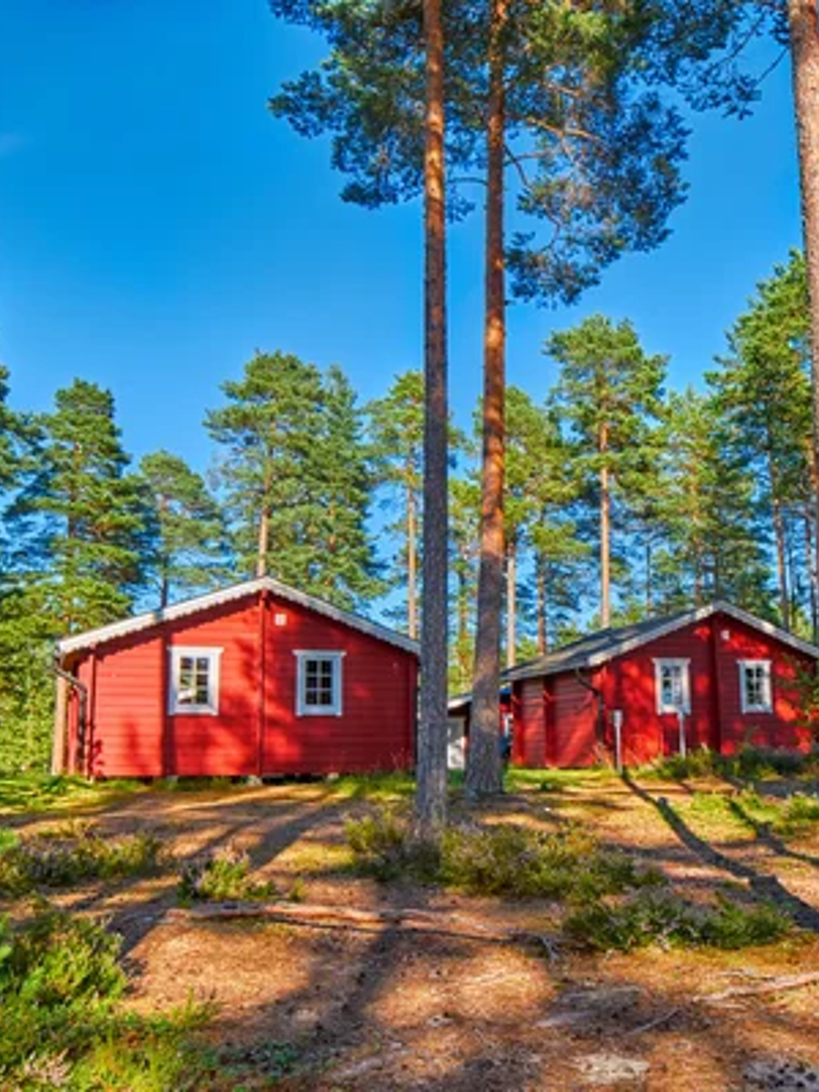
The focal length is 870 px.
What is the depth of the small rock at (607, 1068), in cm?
425.8
